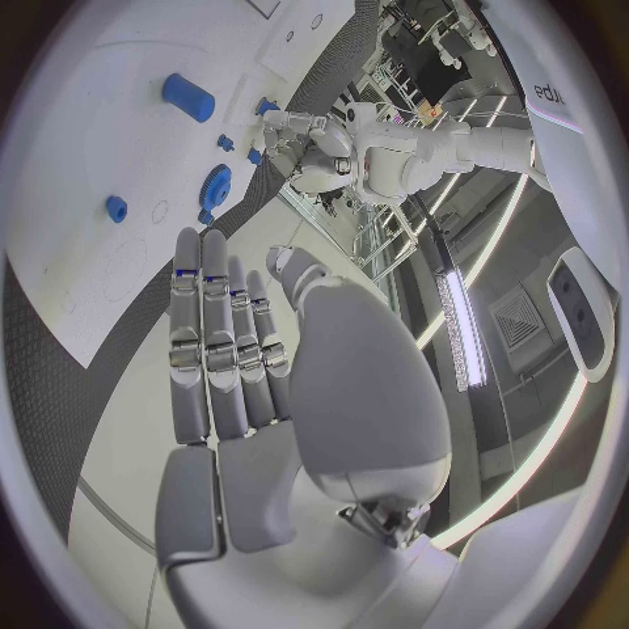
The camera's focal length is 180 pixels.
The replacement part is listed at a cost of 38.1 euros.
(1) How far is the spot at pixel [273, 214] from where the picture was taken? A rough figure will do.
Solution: 1348 millimetres
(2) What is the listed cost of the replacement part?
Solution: The listed cost of the replacement part is 38.1 euros.
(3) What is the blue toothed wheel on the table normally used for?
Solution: It is normally used to transmit rotational motion by meshing with other toothed parts.
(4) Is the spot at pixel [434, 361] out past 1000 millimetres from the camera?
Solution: Yes
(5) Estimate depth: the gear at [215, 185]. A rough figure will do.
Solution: 206 millimetres
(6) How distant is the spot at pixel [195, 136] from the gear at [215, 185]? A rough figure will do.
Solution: 85 millimetres
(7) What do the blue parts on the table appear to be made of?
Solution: They appear to be made of plastic.
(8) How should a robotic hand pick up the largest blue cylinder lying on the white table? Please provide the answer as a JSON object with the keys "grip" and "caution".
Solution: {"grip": "Wrap the fingers around the curved side with the thumb opposing them.", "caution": "Close the hand gently so that the cylinder does not roll away."}
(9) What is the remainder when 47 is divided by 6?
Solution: The remainder when 47 is divided by 6 is 5.
